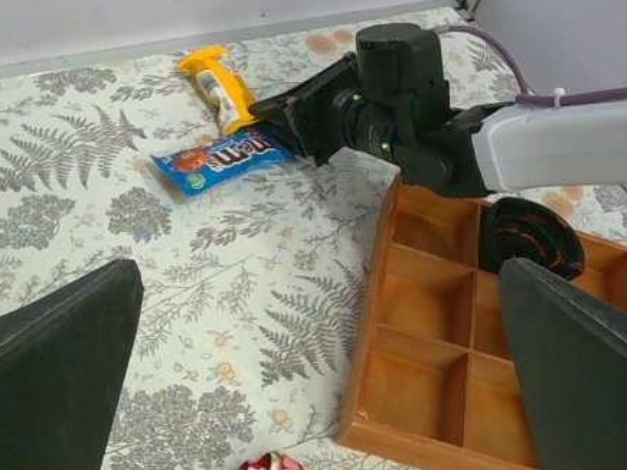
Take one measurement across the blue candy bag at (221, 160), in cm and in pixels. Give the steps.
Actual size ≈ 11.3 cm
Edge pixels: (172, 176), (278, 142)
Apparent size = √((278 - 172)² + (176 - 142)²) = 111 px
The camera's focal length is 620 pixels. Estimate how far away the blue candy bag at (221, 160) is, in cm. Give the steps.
Depth = focal length · actual size / apparent size = 620 · 11.3 / 111 = 63.1 cm
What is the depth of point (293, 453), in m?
0.477
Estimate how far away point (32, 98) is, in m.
0.632
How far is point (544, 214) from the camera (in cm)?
60.5
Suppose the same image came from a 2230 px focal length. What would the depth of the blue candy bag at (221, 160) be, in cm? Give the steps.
Depth = focal length · actual size / apparent size = 2230 · 11.3 / 111 = 227.0 cm
